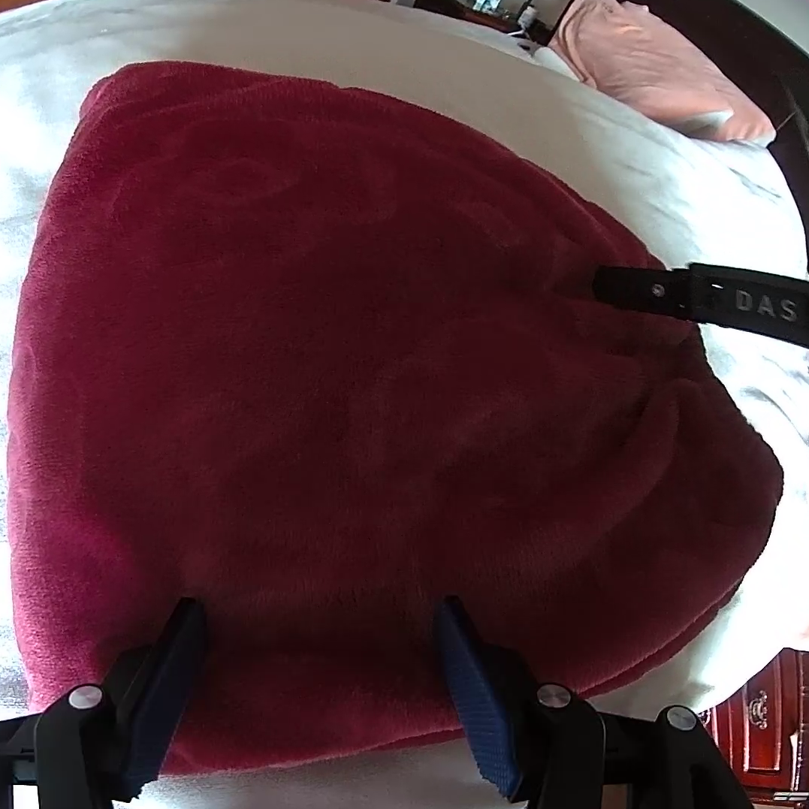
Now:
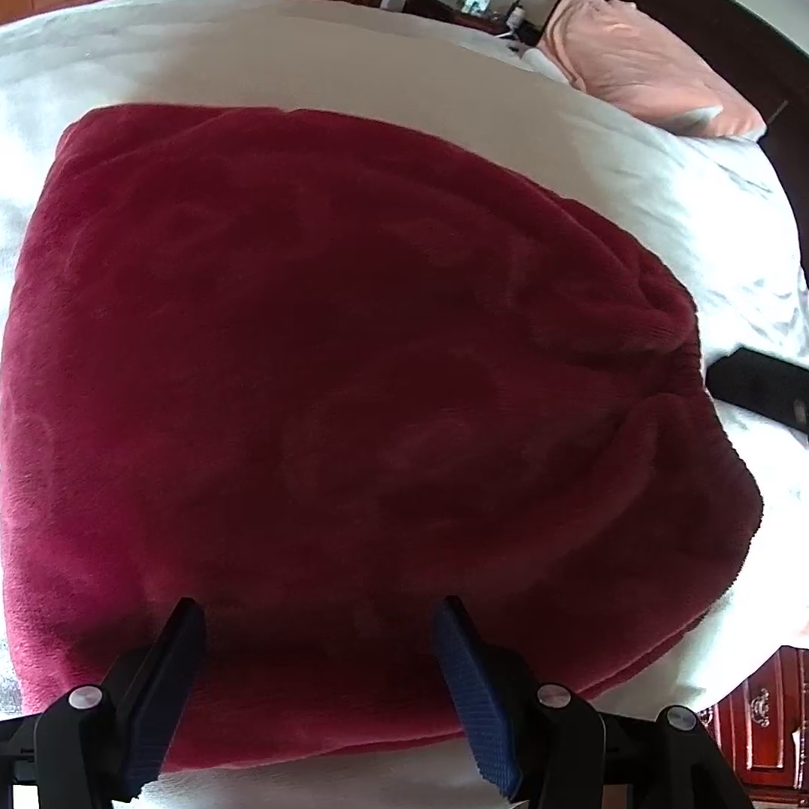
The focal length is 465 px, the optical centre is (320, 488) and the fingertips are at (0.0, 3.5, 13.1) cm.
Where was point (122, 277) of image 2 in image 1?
[170, 228]
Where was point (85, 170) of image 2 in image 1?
[126, 121]
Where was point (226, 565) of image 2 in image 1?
[276, 546]
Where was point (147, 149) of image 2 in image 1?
[195, 104]
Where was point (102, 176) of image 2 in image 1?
[146, 127]
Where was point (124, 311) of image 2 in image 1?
[172, 262]
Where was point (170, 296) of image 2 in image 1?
[225, 250]
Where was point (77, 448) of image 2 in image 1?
[113, 410]
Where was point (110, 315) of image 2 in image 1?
[155, 265]
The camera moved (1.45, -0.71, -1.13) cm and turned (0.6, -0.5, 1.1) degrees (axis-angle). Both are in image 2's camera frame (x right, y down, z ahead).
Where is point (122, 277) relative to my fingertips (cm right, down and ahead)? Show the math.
In image 1: (170, 228)
Lens distortion: too large to triangulate
Depth by eye ~ 12.5 cm
Right of the camera ~ -6.2 cm
Down from the camera ~ -6.6 cm
From the fingertips = (right, down, depth) - fingertips = (-6.2, -6.6, 12.5) - (0.0, 3.5, 13.1) = (-6.2, -10.1, -0.6) cm
Would the fingertips close on that exact spot? no
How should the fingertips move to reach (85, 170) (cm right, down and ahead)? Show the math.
In image 1: (126, 121)
Lens distortion: too large to triangulate
Depth by eye ~ 12.9 cm
Right of the camera ~ -8.9 cm
Down from the camera ~ -12.1 cm
From the fingertips = (right, down, depth) - fingertips = (-8.9, -12.1, 12.9) - (0.0, 3.5, 13.1) = (-8.9, -15.6, -0.2) cm
Would the fingertips close on that exact spot? no
